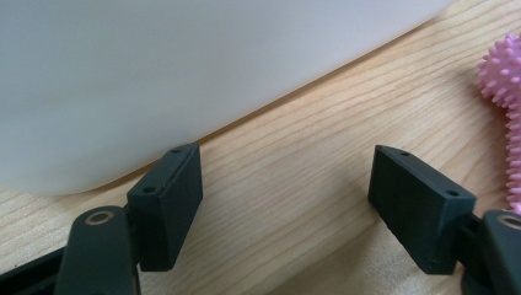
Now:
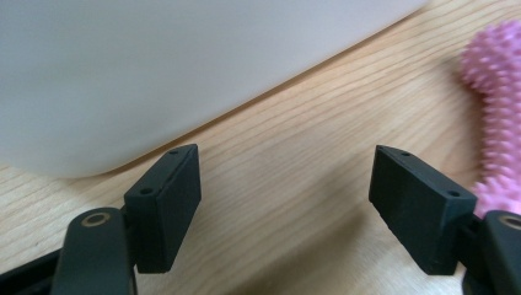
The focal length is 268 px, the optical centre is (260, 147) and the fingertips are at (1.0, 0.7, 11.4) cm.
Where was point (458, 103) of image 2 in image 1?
[476, 119]
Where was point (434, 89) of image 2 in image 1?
[449, 103]
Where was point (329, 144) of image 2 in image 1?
[334, 161]
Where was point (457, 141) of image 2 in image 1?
[476, 160]
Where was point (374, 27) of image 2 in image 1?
[383, 37]
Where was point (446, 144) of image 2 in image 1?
[464, 163]
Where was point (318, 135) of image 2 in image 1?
[322, 152]
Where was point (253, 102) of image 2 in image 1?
[254, 115]
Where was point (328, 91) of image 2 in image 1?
[333, 105]
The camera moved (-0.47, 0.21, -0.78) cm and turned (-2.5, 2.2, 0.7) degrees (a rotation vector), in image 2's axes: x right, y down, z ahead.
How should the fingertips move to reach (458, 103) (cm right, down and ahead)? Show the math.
In image 1: (476, 119)
Lens distortion: small
Corrected for the turn = (476, 119) rotated by (2.5, -2.2, -0.7) degrees = (460, 106)
Parallax in y = 106 - 103 = 3 px, too small to triangulate
Depth by eye ≈ 13.6 cm
Right of the camera ≈ 10.2 cm
Down from the camera ≈ -2.3 cm
Offset = (right, down, depth) - fingertips = (10.2, -2.3, 13.6) - (1.0, 0.7, 11.4) = (9.2, -3.0, 2.2) cm
If I closed now, would that point be between the fingertips? no
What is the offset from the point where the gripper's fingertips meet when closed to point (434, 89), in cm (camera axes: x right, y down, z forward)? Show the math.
In image 1: (449, 103)
Lens distortion: small
Corrected for the turn = (449, 103) rotated by (2.5, -2.2, -0.7) degrees = (435, 90)
Parallax in x = 435 - 434 = 1 px, too small to triangulate
Depth by eye ≈ 14.0 cm
Right of the camera = (x - centre x) × depth / focal length = (434 - 260) × 14.0 / 268 = 9.1 cm
Down from the camera = (y - centre y) × depth / focal length = (89 - 147) × 14.0 / 268 = -3.0 cm
Offset = (right, down, depth) - fingertips = (9.1, -3.0, 14.0) - (1.0, 0.7, 11.4) = (8.1, -3.7, 2.6) cm
If I closed now, would that point be between the fingertips? no
